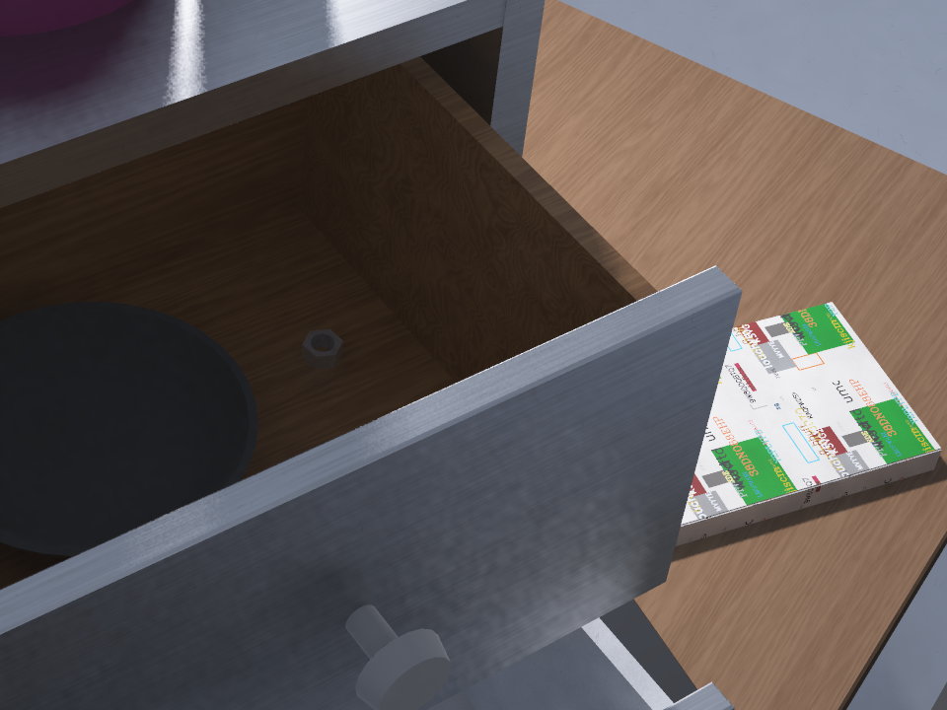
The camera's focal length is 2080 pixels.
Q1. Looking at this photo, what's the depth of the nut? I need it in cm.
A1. 75.1

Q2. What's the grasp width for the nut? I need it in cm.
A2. 1.4

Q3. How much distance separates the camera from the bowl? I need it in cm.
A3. 71.4

